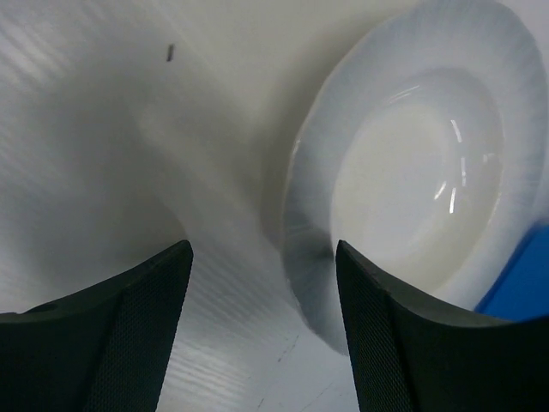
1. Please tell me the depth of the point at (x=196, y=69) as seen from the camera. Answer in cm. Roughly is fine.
Estimated at 13 cm.
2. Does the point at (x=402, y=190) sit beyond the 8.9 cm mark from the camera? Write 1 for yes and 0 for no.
1
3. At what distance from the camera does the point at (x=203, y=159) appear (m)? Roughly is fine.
Maybe 0.14 m.
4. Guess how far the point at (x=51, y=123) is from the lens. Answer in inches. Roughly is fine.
4 in or so.
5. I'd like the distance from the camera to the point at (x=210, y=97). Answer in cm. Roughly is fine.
Its depth is about 14 cm.
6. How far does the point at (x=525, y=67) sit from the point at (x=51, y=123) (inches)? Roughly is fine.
Close to 9 in.
